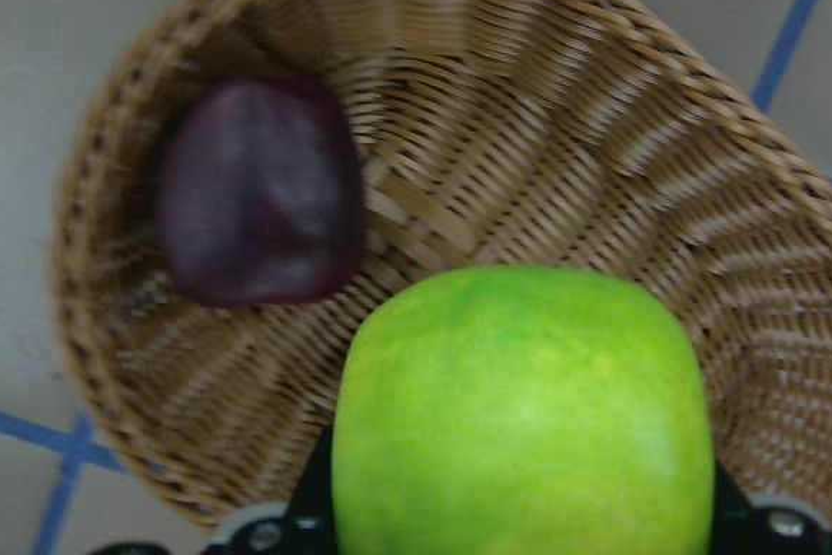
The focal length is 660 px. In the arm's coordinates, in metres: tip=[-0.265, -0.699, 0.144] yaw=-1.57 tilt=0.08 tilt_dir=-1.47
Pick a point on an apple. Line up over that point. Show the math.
Apple: pixel (523, 415)
Going straight down, the gripper lands at: (503, 451)
Gap right in the picture ≈ -0.001 m
Gap up in the picture ≈ 0.023 m
Picture right, in the arm's axes = (cos(yaw), sin(yaw)) = (cos(-1.57), sin(-1.57)) = (0.001, -1.000)
Picture up, in the arm's axes = (-sin(yaw), cos(yaw)) = (1.000, 0.001)
Move = gap right × picture right + gap up × picture up = -0.001 × (0.001, -1.000) + 0.023 × (1.000, 0.001) = (0.023, 0.001) m
Target = tip + move = (-0.265, -0.699) + (0.023, 0.001) = (-0.242, -0.698) m
Length of the move = √(0.023² + 0.001²) = 0.023 m
Already lined up (within 0.02 m)? 0.023 ≥ 0.02, so no
